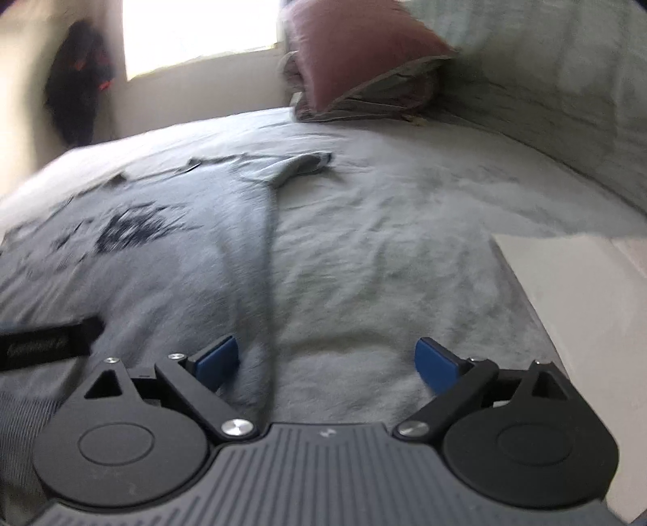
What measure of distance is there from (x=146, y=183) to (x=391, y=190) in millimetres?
394

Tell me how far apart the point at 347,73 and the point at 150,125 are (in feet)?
7.328

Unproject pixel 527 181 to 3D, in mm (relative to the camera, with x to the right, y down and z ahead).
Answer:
(290, -125, 349)

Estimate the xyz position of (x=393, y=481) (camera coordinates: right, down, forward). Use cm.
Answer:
(1.1, 3.6, 4.1)

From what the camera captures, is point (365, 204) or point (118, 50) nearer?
point (365, 204)

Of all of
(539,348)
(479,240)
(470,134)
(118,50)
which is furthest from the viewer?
(118,50)

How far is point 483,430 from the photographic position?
51 mm

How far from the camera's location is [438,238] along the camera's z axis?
0.765ft

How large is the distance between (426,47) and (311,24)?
0.350m

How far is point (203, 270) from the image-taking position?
0.650 ft

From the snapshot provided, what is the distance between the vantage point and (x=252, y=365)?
13.9cm

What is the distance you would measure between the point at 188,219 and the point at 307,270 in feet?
0.510

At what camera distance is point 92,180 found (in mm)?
534

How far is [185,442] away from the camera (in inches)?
1.86

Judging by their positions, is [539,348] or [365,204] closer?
[539,348]

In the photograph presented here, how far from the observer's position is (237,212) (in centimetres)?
27.6

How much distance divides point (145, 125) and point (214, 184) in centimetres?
245.5

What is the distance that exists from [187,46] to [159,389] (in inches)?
111.92

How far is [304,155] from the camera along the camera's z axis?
382 millimetres

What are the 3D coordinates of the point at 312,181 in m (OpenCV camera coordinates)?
(-0.017, -0.110, 0.365)

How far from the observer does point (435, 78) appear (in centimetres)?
78.5

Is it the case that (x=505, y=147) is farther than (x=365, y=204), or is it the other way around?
(x=505, y=147)

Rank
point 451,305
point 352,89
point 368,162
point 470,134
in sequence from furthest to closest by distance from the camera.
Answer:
point 352,89
point 470,134
point 368,162
point 451,305
